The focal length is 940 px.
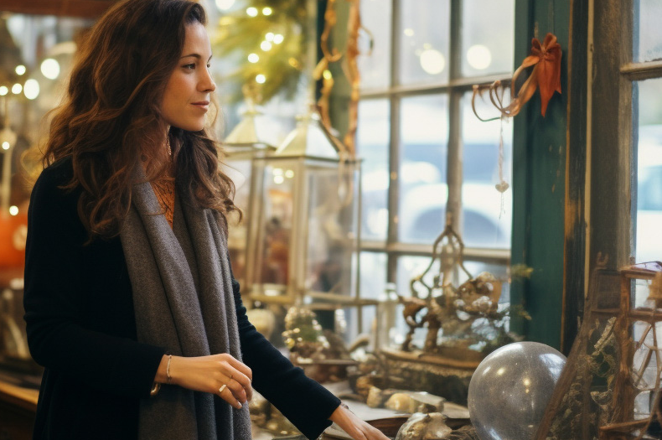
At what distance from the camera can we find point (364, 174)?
2975 mm

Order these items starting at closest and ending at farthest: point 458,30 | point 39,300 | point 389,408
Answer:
point 39,300 < point 389,408 < point 458,30

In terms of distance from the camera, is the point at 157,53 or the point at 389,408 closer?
the point at 157,53

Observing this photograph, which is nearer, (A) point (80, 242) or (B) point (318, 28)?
(A) point (80, 242)

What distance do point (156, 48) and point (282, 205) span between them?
3.25 ft

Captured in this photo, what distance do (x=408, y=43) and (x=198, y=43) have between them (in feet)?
3.56

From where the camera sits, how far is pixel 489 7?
2.59m

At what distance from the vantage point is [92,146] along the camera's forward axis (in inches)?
72.1

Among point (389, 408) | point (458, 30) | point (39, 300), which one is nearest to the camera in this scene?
point (39, 300)

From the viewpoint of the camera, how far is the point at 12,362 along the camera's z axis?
3243 mm

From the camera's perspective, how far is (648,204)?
214 centimetres

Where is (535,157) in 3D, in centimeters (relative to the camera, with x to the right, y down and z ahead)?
(49, -15, 227)

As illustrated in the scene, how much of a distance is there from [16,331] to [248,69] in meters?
1.29

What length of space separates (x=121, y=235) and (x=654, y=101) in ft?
4.01

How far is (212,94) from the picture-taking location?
2.03m

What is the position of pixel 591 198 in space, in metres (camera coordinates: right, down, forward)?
(0.60, -0.05, 2.20)

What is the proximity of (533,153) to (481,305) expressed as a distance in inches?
15.2

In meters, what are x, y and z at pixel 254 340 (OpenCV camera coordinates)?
(-0.17, 0.26, 2.04)

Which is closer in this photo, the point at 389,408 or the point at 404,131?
the point at 389,408

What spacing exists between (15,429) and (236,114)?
4.72 feet

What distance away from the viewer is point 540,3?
225cm

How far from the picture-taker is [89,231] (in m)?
1.78

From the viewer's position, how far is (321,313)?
9.43 feet
